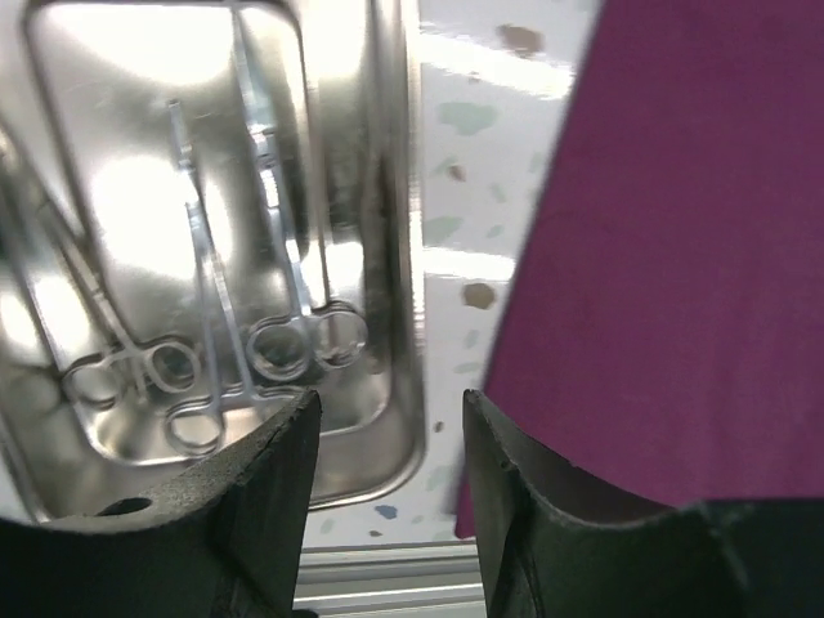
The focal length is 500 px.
Question: Say how far the tool tip is from the scissors at (327, 335). Measure in centimeters. Tell me briefly.
Answer: Close to 9.9 centimeters.

Question: What's the straight-line gap from fingertip to the maroon cloth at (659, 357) in centimeters? Tell me briefly.
Answer: About 20.8 centimeters straight-line.

